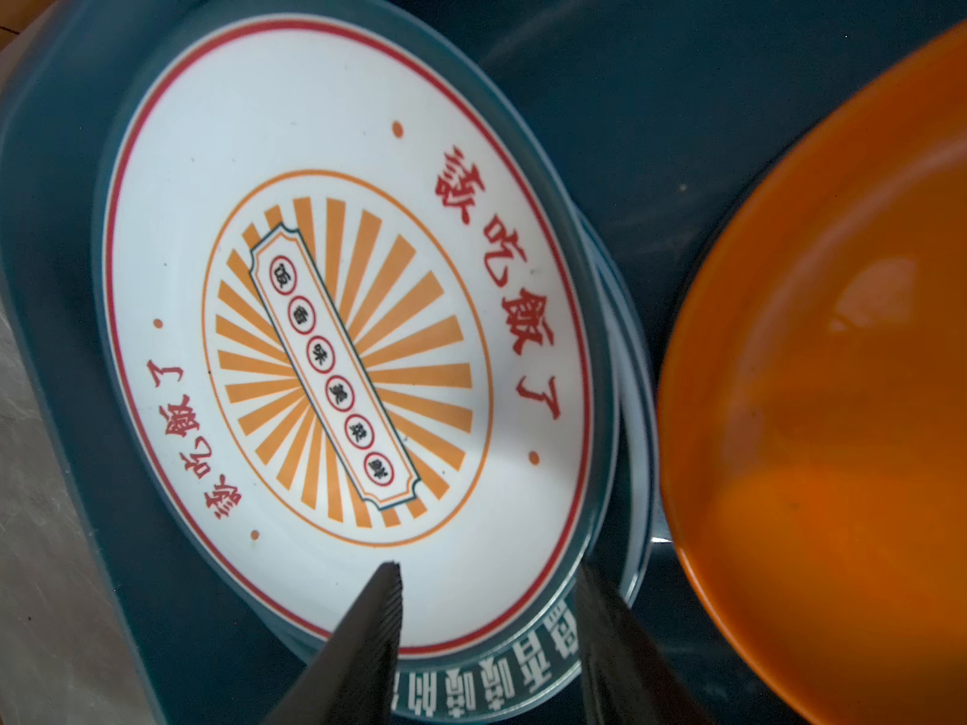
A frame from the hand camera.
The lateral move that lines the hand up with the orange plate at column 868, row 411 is 89 millimetres to the right.
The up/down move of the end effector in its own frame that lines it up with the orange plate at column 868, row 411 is 34 millimetres up.
